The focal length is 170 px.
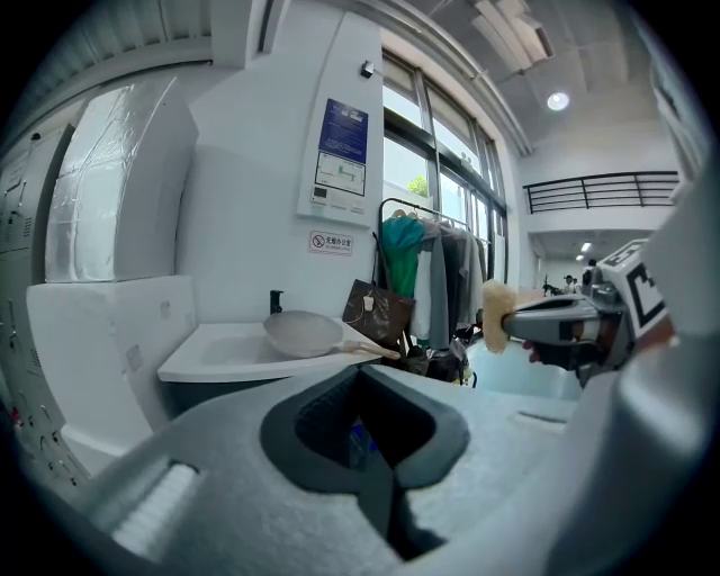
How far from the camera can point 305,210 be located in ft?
2.59

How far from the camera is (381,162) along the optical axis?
0.98 metres

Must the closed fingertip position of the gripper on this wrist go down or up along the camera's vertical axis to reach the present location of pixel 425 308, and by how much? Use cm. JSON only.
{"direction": "down", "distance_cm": 7.9}

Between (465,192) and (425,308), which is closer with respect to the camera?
(425,308)

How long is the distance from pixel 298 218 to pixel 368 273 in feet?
1.67

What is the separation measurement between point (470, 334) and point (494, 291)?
154.6cm

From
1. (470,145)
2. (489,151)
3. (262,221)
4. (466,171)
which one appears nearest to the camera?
(262,221)

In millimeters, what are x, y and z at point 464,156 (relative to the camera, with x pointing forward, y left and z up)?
(1844, -1482, 1825)

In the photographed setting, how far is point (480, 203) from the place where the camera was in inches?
90.20

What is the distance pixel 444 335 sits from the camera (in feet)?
2.82

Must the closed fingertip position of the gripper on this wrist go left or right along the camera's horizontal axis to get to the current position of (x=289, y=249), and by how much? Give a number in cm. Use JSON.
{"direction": "left", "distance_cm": 36.0}

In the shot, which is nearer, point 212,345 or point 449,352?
point 212,345

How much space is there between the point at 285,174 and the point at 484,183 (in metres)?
3.10

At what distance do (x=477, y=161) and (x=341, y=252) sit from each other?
329.8cm

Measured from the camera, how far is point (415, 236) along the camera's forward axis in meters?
0.97

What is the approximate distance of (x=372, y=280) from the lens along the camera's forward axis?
3.310ft

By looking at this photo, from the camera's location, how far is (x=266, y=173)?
70.5cm

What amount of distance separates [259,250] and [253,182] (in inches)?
13.57

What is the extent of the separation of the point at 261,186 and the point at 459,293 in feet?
4.33

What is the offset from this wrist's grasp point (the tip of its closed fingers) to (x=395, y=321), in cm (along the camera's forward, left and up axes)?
(76.6, -18.2, -13.7)

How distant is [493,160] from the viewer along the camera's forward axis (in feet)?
8.81

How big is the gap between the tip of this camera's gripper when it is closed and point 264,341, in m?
0.64

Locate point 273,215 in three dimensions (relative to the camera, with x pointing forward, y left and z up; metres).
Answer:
(0.756, 0.424, 0.347)

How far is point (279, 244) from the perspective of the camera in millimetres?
786

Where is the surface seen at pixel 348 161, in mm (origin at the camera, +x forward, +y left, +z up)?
(864, 66, 725)

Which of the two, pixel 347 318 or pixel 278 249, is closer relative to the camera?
pixel 278 249

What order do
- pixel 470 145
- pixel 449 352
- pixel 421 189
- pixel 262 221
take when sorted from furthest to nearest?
1. pixel 470 145
2. pixel 421 189
3. pixel 449 352
4. pixel 262 221
